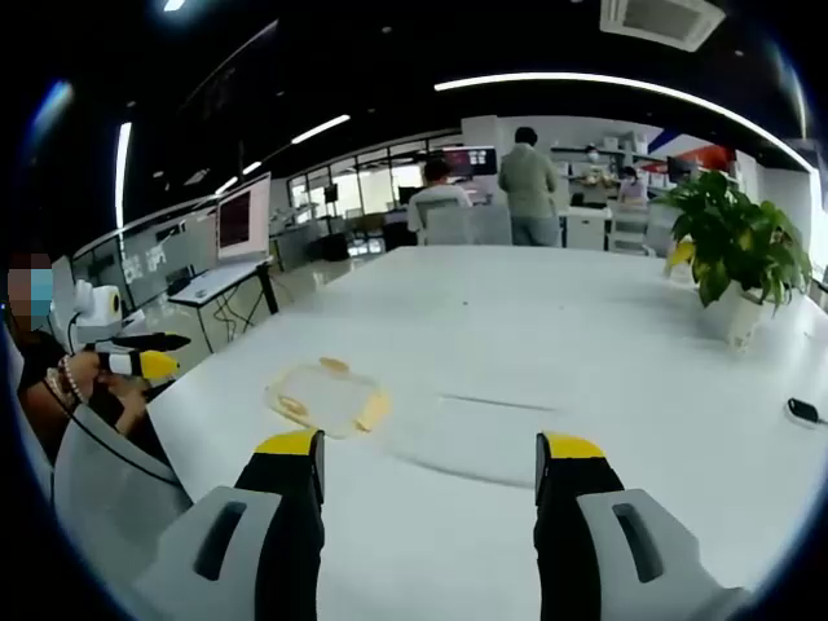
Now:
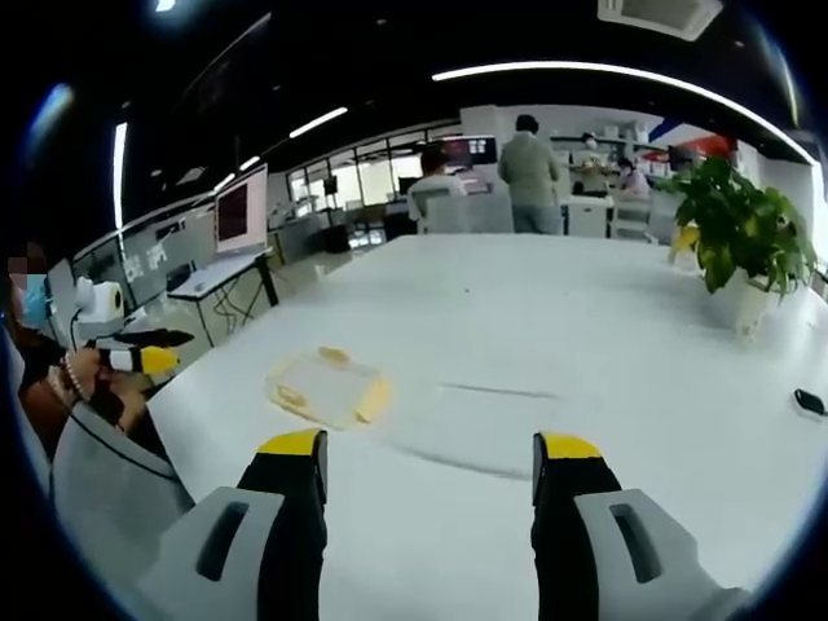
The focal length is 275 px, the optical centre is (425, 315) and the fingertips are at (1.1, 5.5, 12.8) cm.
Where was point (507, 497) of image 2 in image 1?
[508, 505]
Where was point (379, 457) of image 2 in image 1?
[379, 465]
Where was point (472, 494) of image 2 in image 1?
[473, 502]
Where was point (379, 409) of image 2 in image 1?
[379, 418]
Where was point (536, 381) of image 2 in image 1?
[534, 392]
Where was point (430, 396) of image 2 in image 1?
[429, 406]
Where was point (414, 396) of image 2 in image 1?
[413, 406]
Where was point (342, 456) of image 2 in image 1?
[341, 463]
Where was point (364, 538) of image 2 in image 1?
[361, 546]
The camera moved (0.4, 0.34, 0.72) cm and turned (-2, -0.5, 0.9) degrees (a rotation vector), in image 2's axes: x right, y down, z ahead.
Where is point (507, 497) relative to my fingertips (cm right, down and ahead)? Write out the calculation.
Same point in image 1: (508, 505)
Lens distortion: too large to triangulate
Depth by eye: about 19.0 cm
Right of the camera: about 7.1 cm
Down from the camera: about 15.7 cm
From the fingertips = (right, down, depth) - fingertips = (7.1, 15.7, 19.0) - (1.1, 5.5, 12.8) = (6.0, 10.2, 6.2) cm
Between the fingers? no
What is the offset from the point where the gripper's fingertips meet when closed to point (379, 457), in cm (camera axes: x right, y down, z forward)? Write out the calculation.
Same point in image 1: (379, 465)
Lens distortion: too large to triangulate
Depth by eye: about 24.9 cm
Right of the camera: about -4.6 cm
Down from the camera: about 14.4 cm
From the fingertips = (right, down, depth) - fingertips = (-4.6, 14.4, 24.9) - (1.1, 5.5, 12.8) = (-5.7, 8.9, 12.1) cm
Between the fingers? no
